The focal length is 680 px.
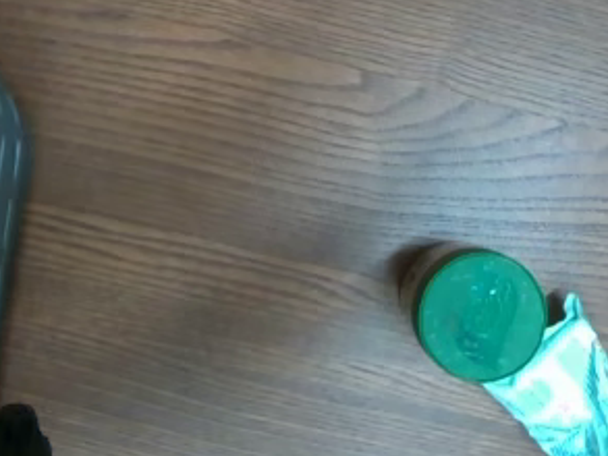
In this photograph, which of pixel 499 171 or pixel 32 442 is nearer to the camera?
pixel 32 442

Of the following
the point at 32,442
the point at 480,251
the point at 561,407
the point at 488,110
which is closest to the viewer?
the point at 32,442

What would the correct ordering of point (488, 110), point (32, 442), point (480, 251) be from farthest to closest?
point (488, 110), point (480, 251), point (32, 442)

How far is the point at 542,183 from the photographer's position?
16.02 inches

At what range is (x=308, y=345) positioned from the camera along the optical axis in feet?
1.366

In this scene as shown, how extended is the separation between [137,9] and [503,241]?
264mm

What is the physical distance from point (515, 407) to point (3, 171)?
1.015 feet

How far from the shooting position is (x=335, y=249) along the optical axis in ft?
1.359

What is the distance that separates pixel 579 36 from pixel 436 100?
10.1 centimetres

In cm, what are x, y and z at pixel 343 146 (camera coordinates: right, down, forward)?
(2.5, -5.0, 41.2)

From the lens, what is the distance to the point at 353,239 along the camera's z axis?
0.413 metres

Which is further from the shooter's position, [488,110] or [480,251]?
[488,110]

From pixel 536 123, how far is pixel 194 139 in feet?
0.692

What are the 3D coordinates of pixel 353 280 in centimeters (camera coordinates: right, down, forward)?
(3.1, 3.2, 41.4)

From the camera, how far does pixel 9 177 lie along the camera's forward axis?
376 millimetres

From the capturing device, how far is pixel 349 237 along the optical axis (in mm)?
413

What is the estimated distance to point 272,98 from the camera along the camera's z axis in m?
0.414

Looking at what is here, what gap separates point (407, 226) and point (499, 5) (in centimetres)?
15.0

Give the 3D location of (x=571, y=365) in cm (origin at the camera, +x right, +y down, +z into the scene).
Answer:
(15.5, 8.0, 37.6)

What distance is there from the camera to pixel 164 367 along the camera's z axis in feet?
1.382

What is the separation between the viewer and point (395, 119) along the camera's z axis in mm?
411

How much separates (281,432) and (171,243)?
0.435ft

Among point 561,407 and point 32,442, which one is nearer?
point 32,442
